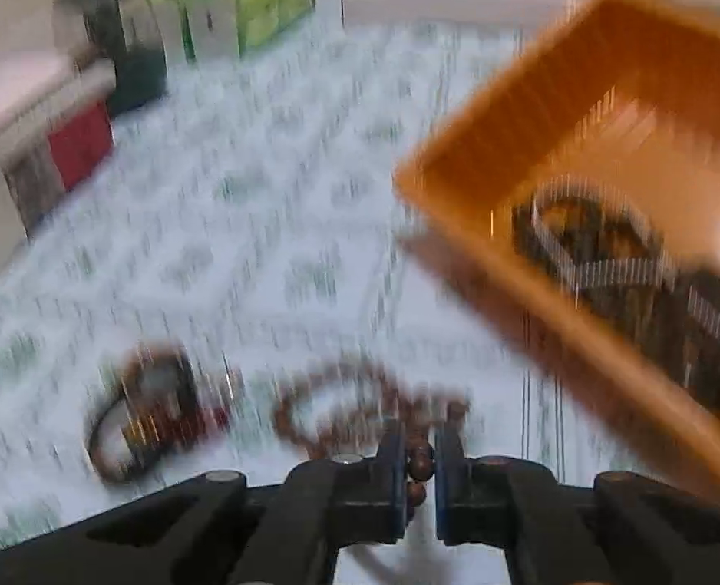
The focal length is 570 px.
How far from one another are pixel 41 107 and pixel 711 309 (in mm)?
473

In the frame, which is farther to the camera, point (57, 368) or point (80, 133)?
point (80, 133)

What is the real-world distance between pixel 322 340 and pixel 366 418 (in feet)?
0.183

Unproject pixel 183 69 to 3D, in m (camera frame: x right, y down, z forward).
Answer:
(-0.229, -0.280, 0.665)

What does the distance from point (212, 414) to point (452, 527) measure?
18.6 cm

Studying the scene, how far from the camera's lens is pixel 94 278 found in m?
0.353

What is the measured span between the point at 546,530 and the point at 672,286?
21.3 centimetres

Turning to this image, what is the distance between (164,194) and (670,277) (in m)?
0.358

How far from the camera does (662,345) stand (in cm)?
23.8

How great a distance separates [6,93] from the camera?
15.22 inches

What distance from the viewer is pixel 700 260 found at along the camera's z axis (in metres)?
0.271

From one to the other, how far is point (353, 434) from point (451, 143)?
0.179 meters

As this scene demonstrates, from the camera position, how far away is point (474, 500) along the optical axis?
0.094 metres

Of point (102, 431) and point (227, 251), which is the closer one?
point (102, 431)

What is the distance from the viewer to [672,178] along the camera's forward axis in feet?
0.996

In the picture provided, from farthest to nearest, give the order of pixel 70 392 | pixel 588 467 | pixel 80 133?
1. pixel 80 133
2. pixel 70 392
3. pixel 588 467

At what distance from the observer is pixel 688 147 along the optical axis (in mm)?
307

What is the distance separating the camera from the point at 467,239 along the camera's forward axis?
11.24 inches

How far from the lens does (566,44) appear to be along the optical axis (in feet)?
1.067

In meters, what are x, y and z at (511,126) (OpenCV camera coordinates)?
(0.092, -0.104, 0.335)

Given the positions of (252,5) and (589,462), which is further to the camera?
(252,5)

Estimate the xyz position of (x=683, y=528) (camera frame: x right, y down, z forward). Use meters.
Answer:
(0.047, 0.036, 0.070)

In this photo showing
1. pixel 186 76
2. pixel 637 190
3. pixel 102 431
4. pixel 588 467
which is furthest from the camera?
pixel 186 76
